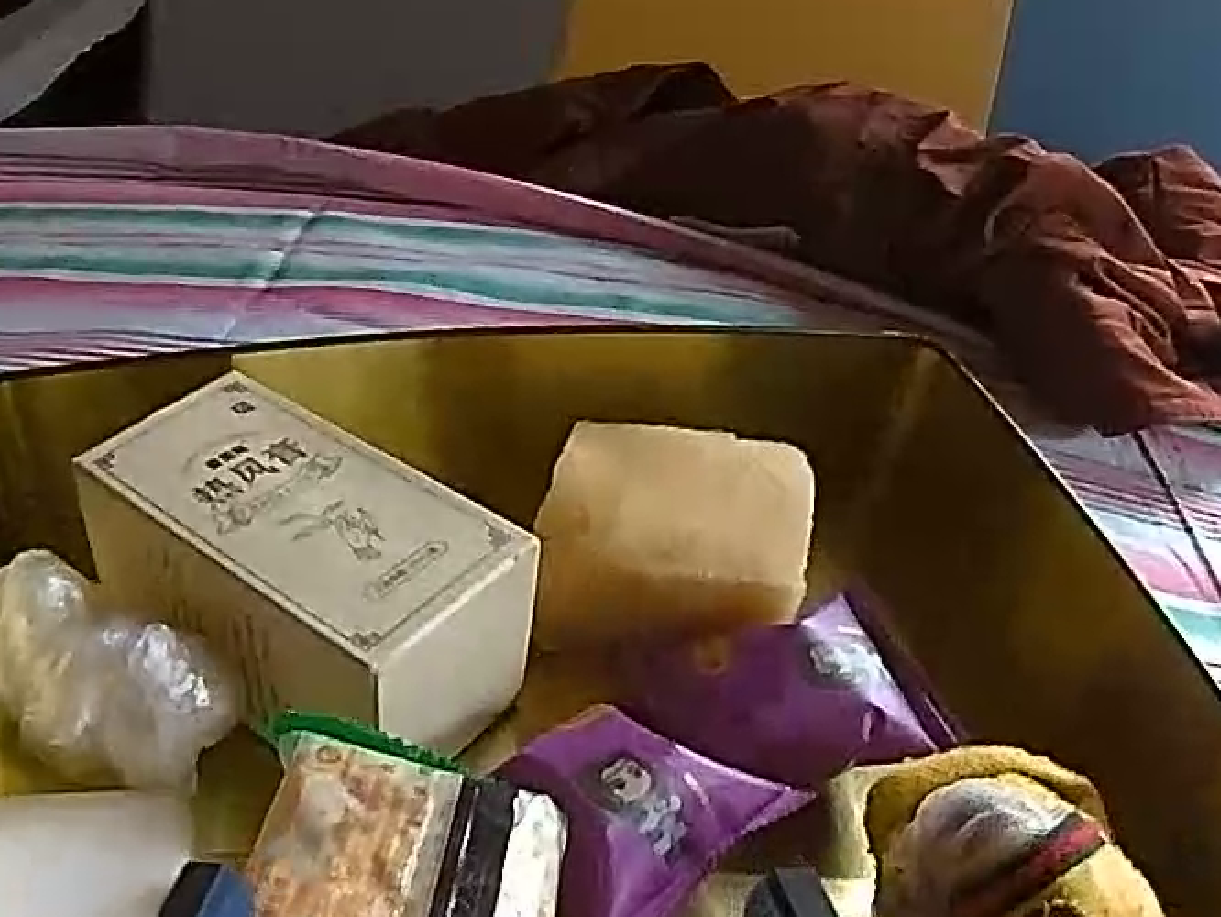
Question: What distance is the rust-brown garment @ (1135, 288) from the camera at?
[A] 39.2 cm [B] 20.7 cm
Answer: A

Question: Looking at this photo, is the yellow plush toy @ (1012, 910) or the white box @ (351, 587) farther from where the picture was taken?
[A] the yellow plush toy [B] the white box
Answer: B

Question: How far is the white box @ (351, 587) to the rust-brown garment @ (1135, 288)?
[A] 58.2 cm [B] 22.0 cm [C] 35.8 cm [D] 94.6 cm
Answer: C

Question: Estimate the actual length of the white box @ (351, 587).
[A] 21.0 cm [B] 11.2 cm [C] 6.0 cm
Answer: B

